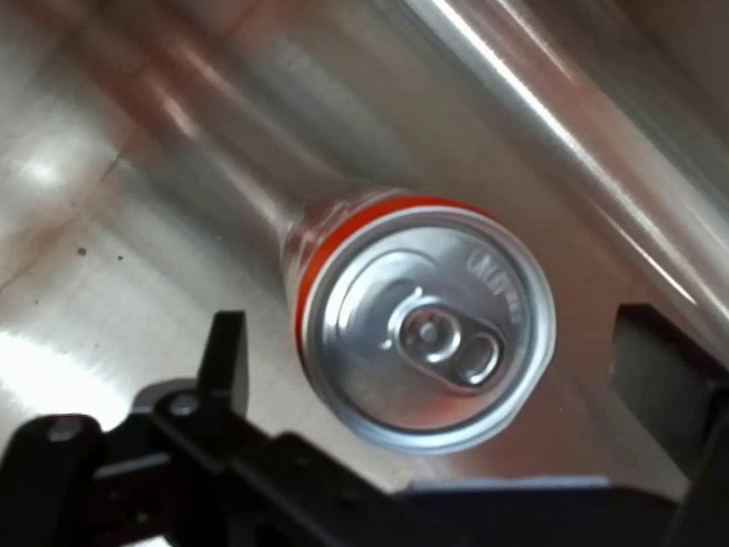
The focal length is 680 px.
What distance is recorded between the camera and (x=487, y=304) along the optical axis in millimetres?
145

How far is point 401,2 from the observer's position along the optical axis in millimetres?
218

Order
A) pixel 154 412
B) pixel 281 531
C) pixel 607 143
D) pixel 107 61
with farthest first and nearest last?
1. pixel 607 143
2. pixel 107 61
3. pixel 154 412
4. pixel 281 531

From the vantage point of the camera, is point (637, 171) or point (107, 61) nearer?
point (107, 61)

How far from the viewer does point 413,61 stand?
224 mm

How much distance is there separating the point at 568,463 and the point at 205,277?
15.0 centimetres

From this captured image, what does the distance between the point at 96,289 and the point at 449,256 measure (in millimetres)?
139

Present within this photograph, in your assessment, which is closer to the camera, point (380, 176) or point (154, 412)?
point (154, 412)

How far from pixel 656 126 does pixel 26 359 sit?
0.23 meters

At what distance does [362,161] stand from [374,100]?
2.1 cm

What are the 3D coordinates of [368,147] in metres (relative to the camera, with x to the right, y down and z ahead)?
(0.001, -0.043, 0.230)

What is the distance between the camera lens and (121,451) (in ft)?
0.36

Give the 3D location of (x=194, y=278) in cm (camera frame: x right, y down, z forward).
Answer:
(-6.0, 0.2, 23.3)

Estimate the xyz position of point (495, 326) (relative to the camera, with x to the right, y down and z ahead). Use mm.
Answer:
(27, 11, 145)

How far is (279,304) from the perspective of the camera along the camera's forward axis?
240 mm

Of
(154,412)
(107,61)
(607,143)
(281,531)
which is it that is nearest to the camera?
(281,531)

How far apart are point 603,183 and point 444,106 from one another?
0.196 feet

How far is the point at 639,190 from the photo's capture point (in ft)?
0.77

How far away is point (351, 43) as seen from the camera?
0.22 meters

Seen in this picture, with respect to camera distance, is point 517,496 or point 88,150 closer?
point 517,496

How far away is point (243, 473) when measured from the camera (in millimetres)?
90

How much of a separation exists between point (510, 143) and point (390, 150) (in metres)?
0.04

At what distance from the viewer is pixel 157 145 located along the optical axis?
0.723 feet
